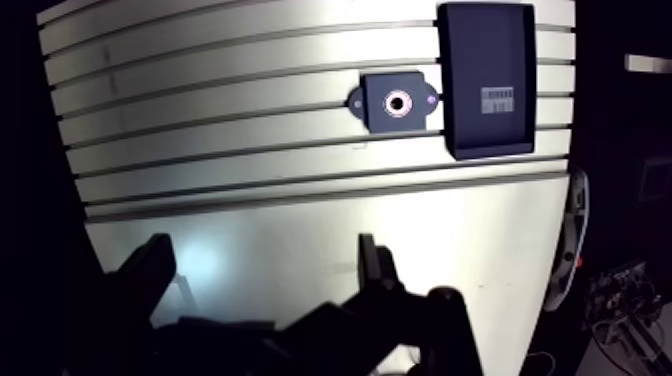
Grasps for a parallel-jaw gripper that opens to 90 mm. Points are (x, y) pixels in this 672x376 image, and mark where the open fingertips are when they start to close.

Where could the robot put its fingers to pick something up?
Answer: [[385, 66], [390, 134]]

